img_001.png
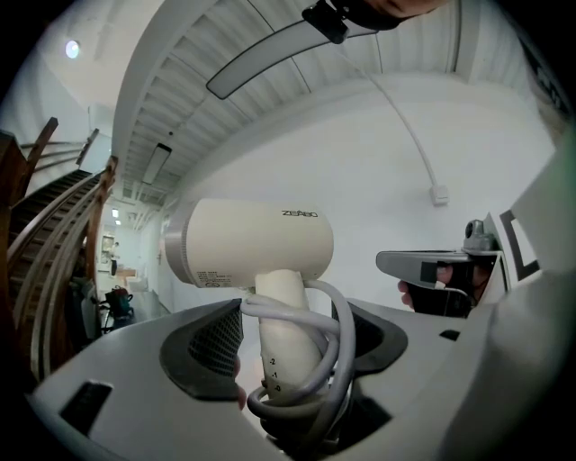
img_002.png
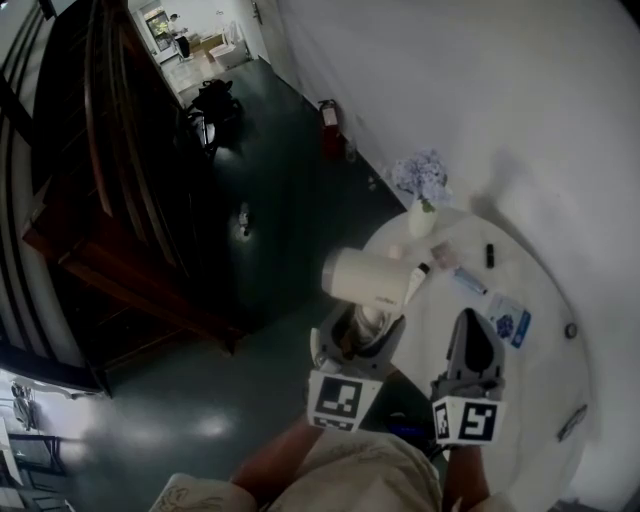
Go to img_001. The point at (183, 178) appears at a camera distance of 209 centimeters.
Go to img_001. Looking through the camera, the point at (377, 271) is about 57 centimeters away.
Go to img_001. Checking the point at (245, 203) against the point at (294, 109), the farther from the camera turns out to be the point at (294, 109).
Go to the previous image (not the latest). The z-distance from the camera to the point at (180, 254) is 8 centimeters.
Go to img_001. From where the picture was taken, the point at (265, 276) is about 10 centimeters away.
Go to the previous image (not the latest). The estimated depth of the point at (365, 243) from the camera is 61 centimeters.
